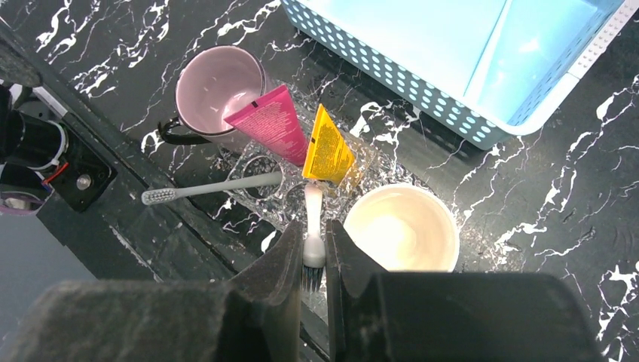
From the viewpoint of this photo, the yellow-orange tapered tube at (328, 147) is 221 mm away.
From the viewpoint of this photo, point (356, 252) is 101 mm away.
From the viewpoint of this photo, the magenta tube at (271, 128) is 241 mm away.
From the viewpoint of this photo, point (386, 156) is 347 mm away.
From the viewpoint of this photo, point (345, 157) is 247 mm away.
